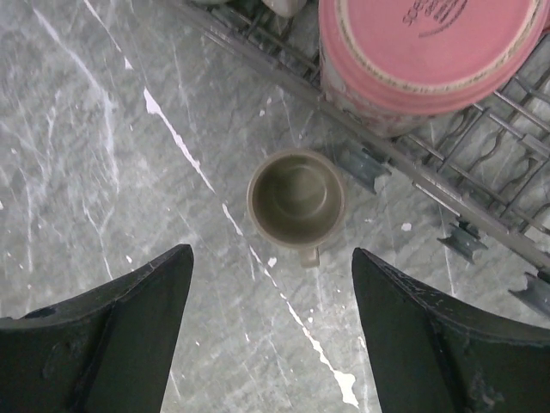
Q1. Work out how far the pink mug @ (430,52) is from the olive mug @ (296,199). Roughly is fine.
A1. about 6 inches

